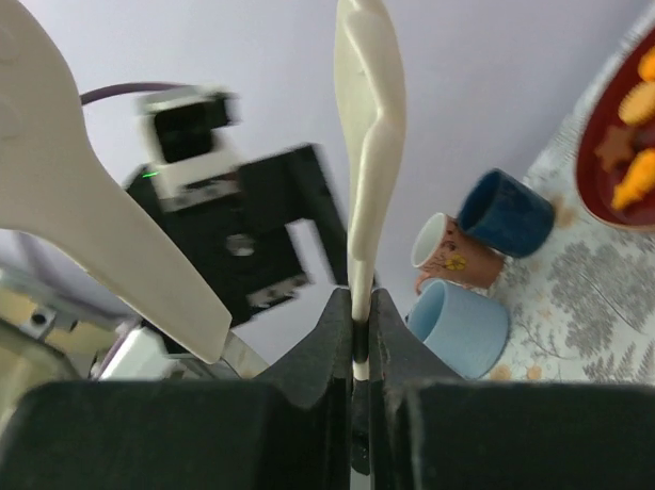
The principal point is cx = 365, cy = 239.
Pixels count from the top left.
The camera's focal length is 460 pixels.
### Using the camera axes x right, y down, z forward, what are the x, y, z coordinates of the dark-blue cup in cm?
(16.4, -2.5, 53.5)

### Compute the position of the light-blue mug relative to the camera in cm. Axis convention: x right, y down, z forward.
(10.2, 9.0, 51.6)

